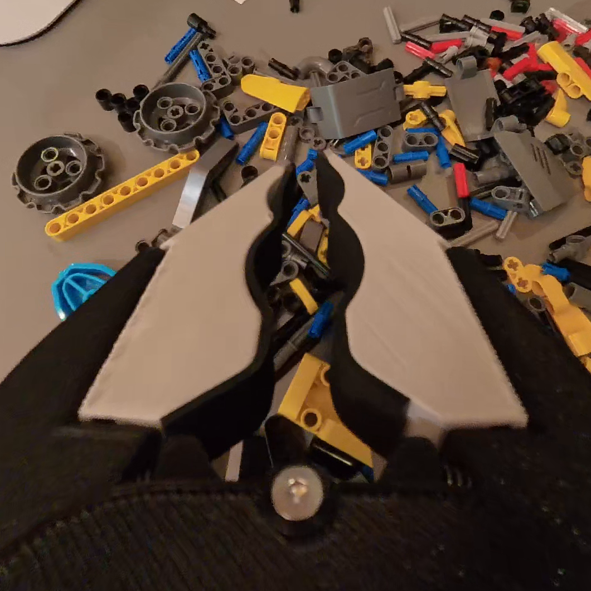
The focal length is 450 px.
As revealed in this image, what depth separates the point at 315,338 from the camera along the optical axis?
0.593ft

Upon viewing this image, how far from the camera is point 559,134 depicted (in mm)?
195

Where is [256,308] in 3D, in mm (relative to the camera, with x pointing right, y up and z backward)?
(-7, -1, -83)

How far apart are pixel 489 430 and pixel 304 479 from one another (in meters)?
0.027

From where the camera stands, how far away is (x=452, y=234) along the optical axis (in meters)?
0.190

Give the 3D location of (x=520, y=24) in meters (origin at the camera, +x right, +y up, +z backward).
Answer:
(0.122, 0.146, -0.215)

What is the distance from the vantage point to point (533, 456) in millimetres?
64

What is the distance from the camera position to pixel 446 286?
8.7 centimetres

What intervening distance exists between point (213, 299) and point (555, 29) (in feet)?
0.777

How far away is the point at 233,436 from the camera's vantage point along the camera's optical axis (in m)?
0.080

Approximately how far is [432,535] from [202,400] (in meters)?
0.034

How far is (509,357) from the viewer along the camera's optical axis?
75 mm

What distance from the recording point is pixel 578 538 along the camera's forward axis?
57 mm

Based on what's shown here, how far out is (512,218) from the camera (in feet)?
0.616

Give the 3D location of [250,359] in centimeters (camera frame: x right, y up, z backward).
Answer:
(-0.7, -0.9, -7.5)
